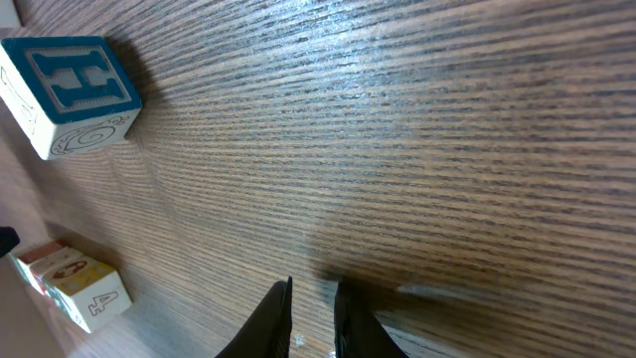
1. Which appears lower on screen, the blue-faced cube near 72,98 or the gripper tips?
the gripper tips
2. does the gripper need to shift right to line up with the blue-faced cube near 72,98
no
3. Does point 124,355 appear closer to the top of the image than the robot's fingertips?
no
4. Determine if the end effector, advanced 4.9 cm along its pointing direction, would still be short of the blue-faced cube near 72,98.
no
